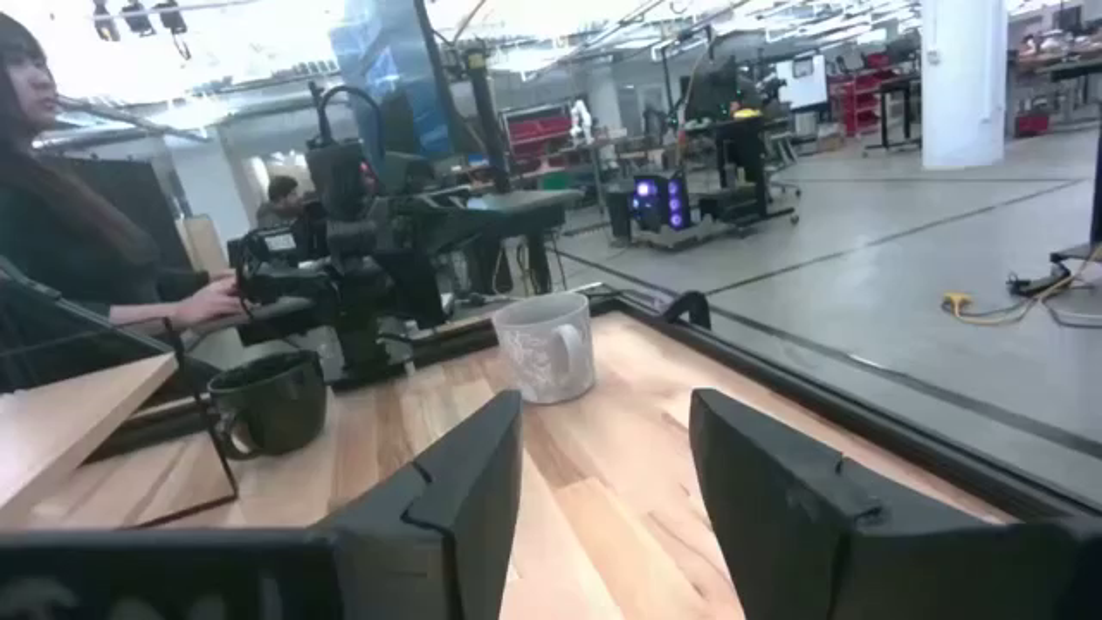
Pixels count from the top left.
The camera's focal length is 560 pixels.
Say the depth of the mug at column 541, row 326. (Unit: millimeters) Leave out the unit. 543
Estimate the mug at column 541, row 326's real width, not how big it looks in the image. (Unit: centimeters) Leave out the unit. 9.0
